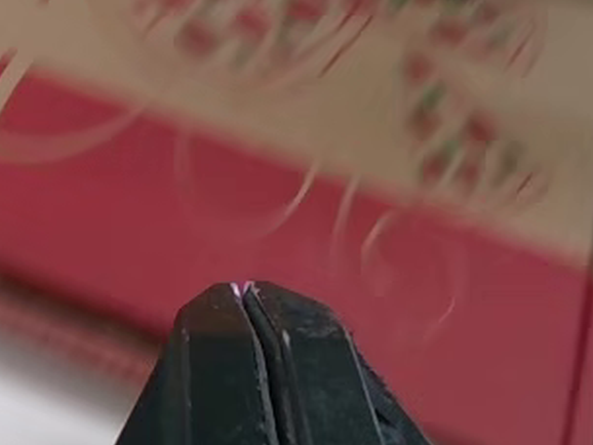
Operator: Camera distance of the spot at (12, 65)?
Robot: About 16.0cm.
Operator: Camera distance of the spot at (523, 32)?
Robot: About 19.0cm.
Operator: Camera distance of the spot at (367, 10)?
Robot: About 18.5cm.
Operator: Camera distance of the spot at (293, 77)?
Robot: About 17.2cm.
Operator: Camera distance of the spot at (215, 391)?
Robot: About 6.8cm.
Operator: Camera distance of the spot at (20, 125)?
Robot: About 15.4cm.
